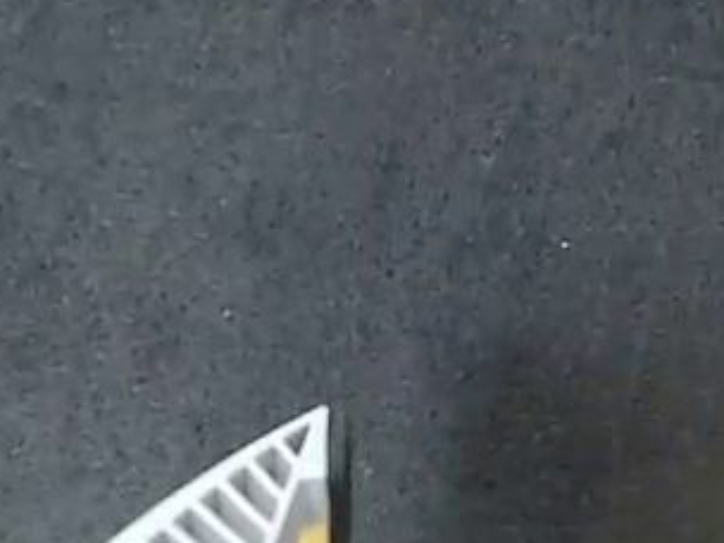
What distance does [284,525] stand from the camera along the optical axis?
108 millimetres

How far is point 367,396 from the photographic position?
0.15m

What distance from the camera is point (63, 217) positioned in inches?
6.07

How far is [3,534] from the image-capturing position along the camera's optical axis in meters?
0.15

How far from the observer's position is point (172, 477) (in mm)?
152

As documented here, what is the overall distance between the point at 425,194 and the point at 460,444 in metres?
0.04

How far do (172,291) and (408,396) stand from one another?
36mm

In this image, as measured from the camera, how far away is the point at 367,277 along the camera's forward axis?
150mm

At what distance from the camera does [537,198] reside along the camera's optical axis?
0.485ft

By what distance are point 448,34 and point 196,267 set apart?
4.8cm

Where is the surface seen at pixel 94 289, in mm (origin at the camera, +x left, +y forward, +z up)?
(38, 153, -3)

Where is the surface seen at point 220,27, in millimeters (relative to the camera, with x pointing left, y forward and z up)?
(20, 152, 34)

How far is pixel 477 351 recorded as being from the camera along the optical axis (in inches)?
5.83

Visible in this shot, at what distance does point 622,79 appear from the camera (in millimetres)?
147

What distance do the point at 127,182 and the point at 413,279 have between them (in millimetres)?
42

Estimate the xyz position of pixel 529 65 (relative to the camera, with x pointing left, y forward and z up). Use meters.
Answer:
(-0.023, 0.148, 0.028)

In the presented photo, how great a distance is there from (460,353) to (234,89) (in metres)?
0.05
